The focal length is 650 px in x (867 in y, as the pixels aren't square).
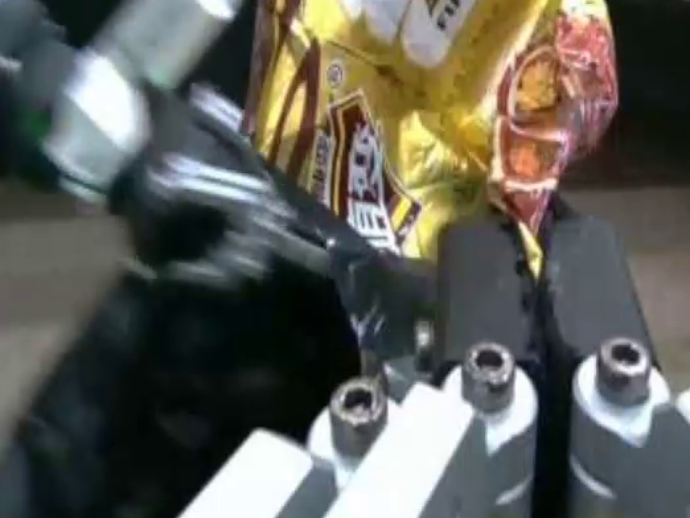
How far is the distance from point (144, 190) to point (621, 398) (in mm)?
236

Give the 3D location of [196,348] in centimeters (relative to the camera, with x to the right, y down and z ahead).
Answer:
(-6.5, 3.0, 31.0)

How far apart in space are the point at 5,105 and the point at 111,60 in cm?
4.2

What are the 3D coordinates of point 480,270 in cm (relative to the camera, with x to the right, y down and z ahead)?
(2.4, 0.1, 11.1)

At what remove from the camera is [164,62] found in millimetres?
289

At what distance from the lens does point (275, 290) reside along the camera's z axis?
307 millimetres

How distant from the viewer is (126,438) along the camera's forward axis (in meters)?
0.31

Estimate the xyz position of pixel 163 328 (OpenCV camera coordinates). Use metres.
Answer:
(-0.079, 0.023, 0.306)

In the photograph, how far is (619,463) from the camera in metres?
0.08

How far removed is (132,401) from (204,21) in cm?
13.0

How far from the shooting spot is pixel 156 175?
11.25 inches

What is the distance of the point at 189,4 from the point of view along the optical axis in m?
0.28

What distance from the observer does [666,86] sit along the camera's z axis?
33.78 inches

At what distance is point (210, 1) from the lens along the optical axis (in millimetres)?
288

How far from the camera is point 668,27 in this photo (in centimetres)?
80.8
